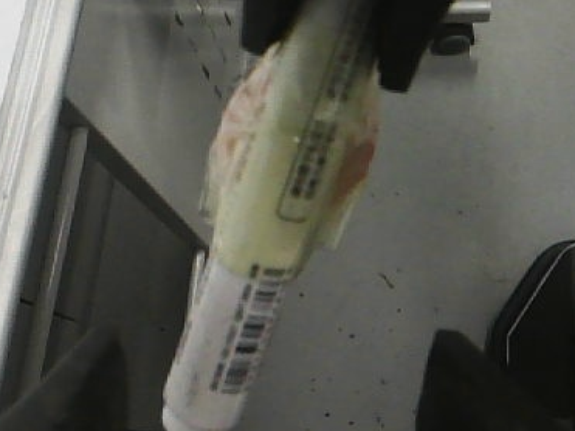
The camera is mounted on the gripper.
Between point (219, 358) and point (406, 124), which is at greater depth?
[A] point (406, 124)
[B] point (219, 358)
-> [A] point (406, 124)
Between point (223, 138) and point (476, 129), which is at greater depth?
[A] point (223, 138)
[B] point (476, 129)
-> [B] point (476, 129)
Between point (309, 106) and point (279, 354), which is at greater depth?
[A] point (279, 354)
[B] point (309, 106)
-> [A] point (279, 354)
For the log: distance between point (309, 106) and point (406, 214)?
[A] 39.5 inches
[B] 18.1 inches
[C] 187.6 inches
[D] 86.1 inches
-> [A] 39.5 inches
How far do you reckon point (406, 124) is from point (219, 358)?
[A] 18.8 inches
[B] 41.2 inches
[C] 199.3 inches
[D] 90.7 inches
-> [B] 41.2 inches
Camera-to-point (406, 214) range?
[A] 9.8 inches
[B] 20.6 inches
[C] 91.8 inches
[D] 43.5 inches
-> [D] 43.5 inches
distance from point (279, 354) to point (476, 129)?
[A] 17.1 inches
[B] 159.7 inches
[C] 36.1 inches
[D] 75.9 inches
-> [A] 17.1 inches
